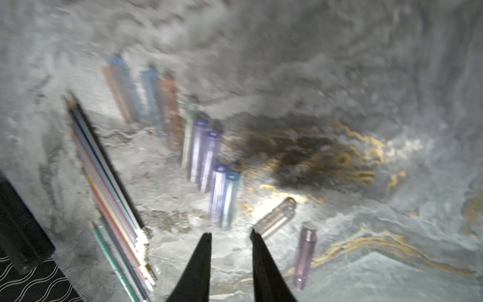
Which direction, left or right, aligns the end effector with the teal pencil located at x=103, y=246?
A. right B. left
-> B.
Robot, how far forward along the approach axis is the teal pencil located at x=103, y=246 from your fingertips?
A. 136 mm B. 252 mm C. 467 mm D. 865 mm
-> A.
